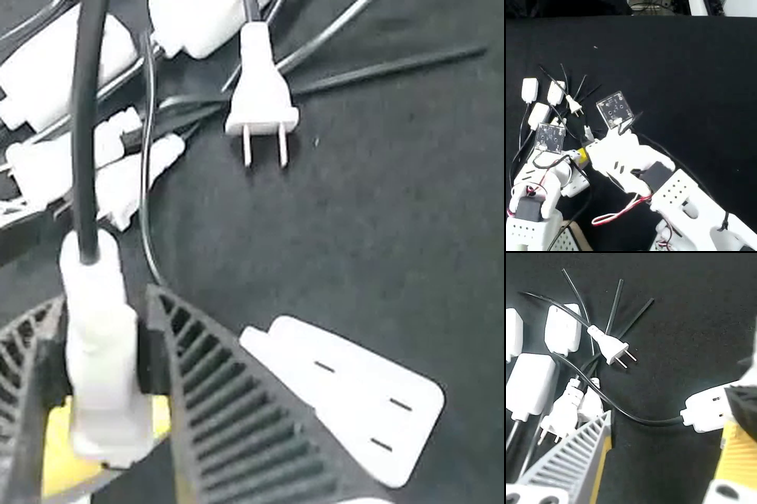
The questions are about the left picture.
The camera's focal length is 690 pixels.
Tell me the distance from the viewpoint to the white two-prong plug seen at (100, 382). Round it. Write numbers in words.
five inches
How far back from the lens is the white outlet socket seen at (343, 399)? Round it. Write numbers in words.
eight inches
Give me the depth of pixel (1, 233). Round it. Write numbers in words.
seven inches
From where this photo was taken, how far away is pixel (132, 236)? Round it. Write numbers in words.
nine inches
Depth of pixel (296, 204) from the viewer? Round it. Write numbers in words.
nine inches
